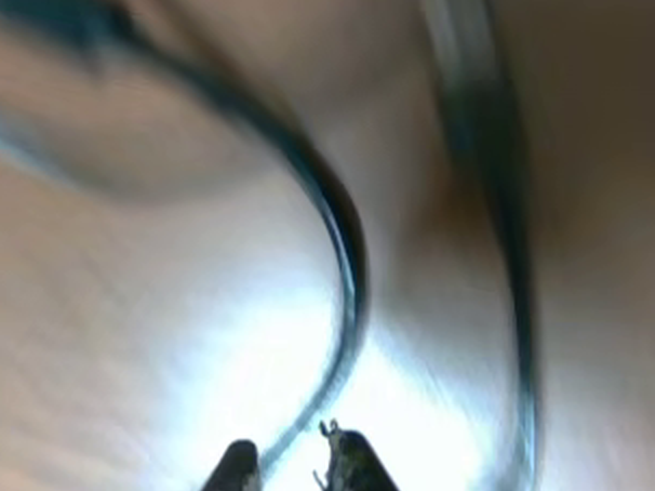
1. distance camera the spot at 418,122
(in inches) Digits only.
5.3
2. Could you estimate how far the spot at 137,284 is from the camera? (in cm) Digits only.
14.9
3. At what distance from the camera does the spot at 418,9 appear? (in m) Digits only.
0.131
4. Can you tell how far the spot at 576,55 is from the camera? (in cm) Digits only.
12.7
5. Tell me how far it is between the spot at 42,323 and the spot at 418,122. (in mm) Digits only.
94
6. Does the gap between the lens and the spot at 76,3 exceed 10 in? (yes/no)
No.
